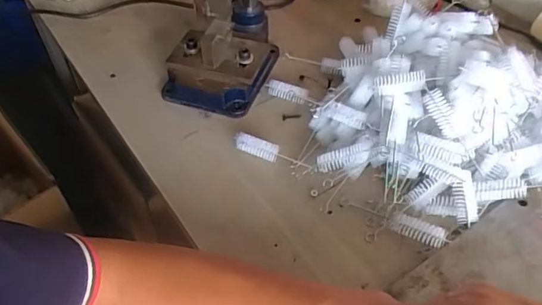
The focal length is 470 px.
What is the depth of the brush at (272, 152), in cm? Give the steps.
Opposite edges: (234, 138), (311, 167)
Real size across the view ≈ 9.3 cm
Size in the image = √((311 - 234)² + (167 - 138)²) = 82 px
Distance from the camera = focal length × real size / size in the image = 470 × 9.3 / 82 = 53.3 cm
